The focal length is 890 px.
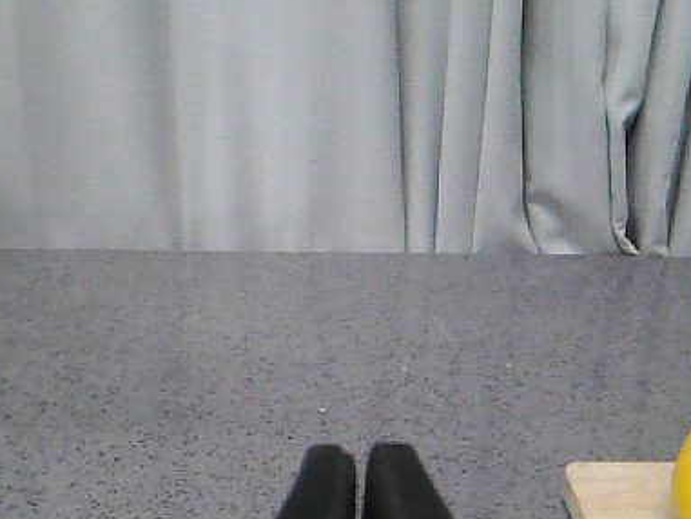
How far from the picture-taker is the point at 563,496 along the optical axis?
47.4 cm

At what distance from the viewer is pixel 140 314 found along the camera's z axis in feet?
2.176

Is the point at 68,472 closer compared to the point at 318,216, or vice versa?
the point at 68,472

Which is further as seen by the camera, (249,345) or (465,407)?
(249,345)

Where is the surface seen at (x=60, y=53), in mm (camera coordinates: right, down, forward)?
(-223, -161, 707)

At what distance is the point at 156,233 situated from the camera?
774 mm

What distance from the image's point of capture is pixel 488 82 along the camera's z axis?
2.346 ft

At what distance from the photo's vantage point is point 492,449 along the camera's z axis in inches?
20.38

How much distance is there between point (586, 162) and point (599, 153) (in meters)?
0.013

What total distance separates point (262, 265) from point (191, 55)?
180 mm

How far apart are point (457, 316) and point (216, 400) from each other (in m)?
0.204

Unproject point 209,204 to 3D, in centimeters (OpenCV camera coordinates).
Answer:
(-11.7, -4.8, 77.1)

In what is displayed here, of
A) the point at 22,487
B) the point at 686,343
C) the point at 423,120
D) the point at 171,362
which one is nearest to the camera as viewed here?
the point at 22,487

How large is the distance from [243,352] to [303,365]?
0.149ft

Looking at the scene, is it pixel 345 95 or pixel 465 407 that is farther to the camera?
pixel 345 95

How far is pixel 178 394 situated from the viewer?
56.4 cm

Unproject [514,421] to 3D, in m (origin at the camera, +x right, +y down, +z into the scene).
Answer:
(0.103, 0.099, 0.544)

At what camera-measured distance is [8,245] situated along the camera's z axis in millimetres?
772

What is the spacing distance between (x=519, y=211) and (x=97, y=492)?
1.453 feet

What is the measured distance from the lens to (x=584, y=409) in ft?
1.831

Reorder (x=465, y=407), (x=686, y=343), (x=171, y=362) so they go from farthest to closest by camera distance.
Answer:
(x=686, y=343) → (x=171, y=362) → (x=465, y=407)

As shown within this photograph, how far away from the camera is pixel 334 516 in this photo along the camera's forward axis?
0.305ft

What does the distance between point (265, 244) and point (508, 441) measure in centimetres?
33.1
